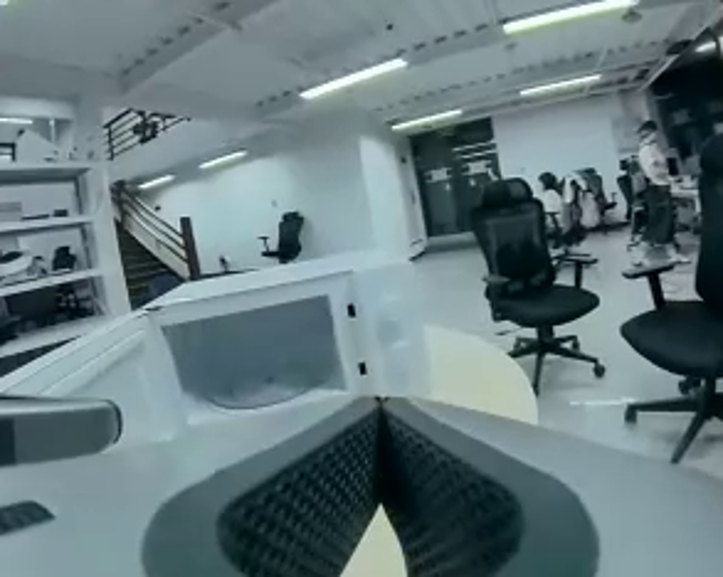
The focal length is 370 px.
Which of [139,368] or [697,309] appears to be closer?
[139,368]

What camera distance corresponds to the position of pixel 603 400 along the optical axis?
1.68m

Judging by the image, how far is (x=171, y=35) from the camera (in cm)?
261.0

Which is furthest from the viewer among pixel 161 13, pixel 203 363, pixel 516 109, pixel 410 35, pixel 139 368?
pixel 516 109

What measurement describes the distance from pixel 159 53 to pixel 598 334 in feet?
14.29

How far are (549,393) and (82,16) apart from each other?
4.04m

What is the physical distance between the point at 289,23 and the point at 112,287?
114.85 inches

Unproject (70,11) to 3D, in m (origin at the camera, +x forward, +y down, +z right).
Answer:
(1.868, -1.896, -2.193)

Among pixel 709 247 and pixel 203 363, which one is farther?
pixel 709 247

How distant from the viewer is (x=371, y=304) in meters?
0.59

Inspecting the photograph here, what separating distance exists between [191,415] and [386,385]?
0.34m

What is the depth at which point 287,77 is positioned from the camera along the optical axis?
409.0cm

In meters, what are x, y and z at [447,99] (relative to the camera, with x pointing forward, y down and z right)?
(4.622, -2.580, 1.193)

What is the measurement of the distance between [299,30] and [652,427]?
155.74 inches

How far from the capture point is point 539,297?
2.08 metres

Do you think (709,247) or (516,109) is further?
(516,109)

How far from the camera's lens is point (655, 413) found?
1450 millimetres

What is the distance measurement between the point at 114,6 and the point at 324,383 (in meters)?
3.10

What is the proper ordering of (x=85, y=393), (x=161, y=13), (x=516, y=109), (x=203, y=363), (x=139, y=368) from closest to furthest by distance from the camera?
1. (x=85, y=393)
2. (x=139, y=368)
3. (x=203, y=363)
4. (x=161, y=13)
5. (x=516, y=109)

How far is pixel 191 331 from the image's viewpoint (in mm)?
774

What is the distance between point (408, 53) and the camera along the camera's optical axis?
148.58 inches

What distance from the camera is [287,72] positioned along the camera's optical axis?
3.96 meters

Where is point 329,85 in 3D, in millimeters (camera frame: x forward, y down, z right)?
(3554, -2130, -364)
